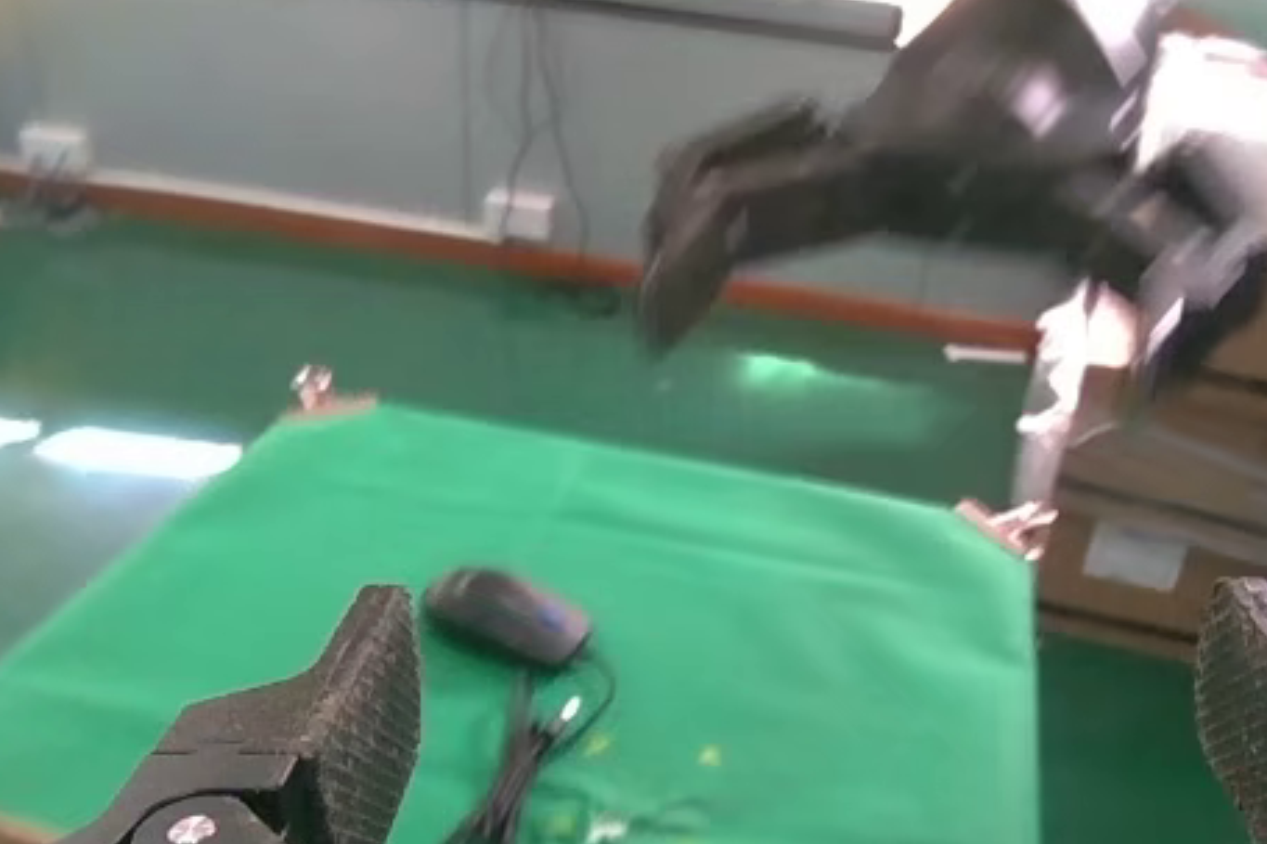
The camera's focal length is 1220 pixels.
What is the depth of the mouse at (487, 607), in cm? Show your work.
Physical size ≈ 9.2 cm
Edge pixels: (429, 586), (583, 643)
Size in the image = sqrt((583 - 429)^2 + (643 - 586)^2) = 164 px
Distance from the camera = focal length * physical size / size in the image = 1220 * 9.2 / 164 = 68.4 cm
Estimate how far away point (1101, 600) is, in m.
1.932
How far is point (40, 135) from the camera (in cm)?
311.0
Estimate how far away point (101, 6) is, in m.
2.906
